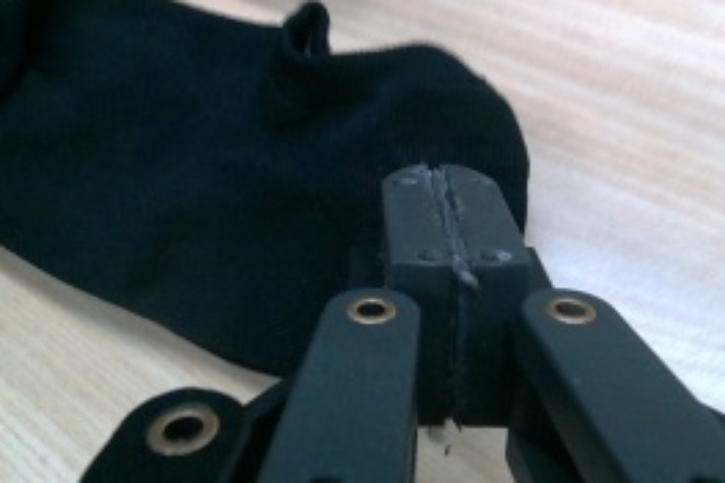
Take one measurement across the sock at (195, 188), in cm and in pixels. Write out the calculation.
Physical size ≈ 9.2 cm
Edges: (137, 310), (273, 28)
Apparent size = √((273 - 137)² + (310 - 28)²) = 313 px
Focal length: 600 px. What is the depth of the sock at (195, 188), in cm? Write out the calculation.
Depth = focal length · physical size / apparent size = 600 · 9.2 / 313 = 17.6 cm
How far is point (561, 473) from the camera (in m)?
0.064
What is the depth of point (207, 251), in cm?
15.6
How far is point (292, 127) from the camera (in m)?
0.166
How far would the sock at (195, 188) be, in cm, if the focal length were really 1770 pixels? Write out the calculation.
Depth = focal length · physical size / apparent size = 1770 · 9.2 / 313 = 52.0 cm
